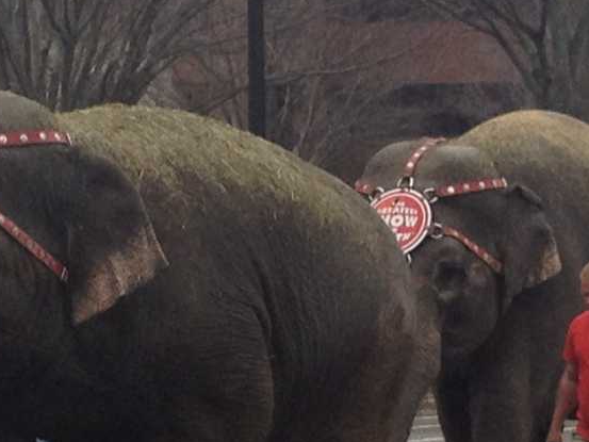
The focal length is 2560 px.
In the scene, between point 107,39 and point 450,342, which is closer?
point 450,342

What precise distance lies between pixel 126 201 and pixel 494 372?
4.86 meters

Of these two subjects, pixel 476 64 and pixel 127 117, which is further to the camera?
pixel 476 64

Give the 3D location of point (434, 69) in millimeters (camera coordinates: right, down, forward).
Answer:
(2214, -2403, 40604)

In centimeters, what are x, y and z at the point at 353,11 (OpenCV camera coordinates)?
(85, -305, 3716)

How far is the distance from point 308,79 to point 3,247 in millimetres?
29607

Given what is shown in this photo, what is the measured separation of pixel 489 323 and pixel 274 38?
72.4ft

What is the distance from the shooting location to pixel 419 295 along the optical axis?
40.5 ft

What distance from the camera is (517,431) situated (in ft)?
41.8

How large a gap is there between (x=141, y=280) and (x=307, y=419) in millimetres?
1628

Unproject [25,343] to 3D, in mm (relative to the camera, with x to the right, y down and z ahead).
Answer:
(-868, 395, 8315)

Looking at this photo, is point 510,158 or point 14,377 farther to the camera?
point 510,158

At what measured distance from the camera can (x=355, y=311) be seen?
9833 millimetres

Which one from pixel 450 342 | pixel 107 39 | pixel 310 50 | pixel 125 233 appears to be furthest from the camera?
pixel 310 50

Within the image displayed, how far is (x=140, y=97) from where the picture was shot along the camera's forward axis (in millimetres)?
28542

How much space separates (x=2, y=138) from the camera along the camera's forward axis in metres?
8.38

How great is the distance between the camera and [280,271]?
9329 millimetres

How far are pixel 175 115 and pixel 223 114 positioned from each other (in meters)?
30.6

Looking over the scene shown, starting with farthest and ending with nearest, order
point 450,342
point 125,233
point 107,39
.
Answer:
point 107,39, point 450,342, point 125,233

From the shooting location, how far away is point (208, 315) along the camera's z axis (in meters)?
8.76

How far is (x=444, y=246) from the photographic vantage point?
12598 mm

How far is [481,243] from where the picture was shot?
1275cm

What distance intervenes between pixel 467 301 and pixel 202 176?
12.3 ft
